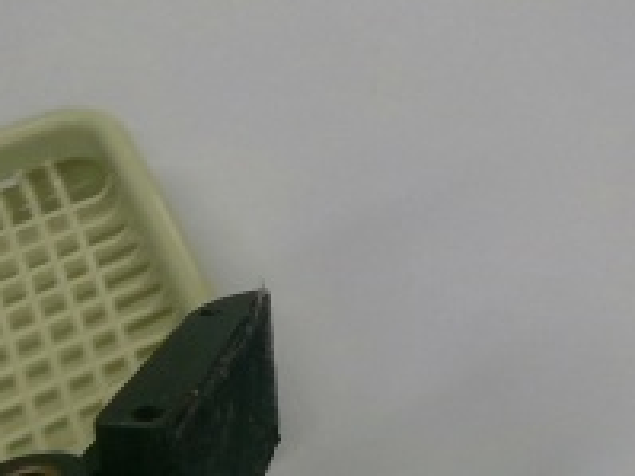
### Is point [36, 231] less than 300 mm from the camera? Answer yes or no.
yes

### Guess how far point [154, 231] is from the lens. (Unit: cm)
19.2 cm

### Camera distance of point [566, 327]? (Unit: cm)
19.4 cm

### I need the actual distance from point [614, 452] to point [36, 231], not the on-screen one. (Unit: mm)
177 mm

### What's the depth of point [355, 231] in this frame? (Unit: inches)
8.9 in

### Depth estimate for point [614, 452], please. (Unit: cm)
16.7 cm

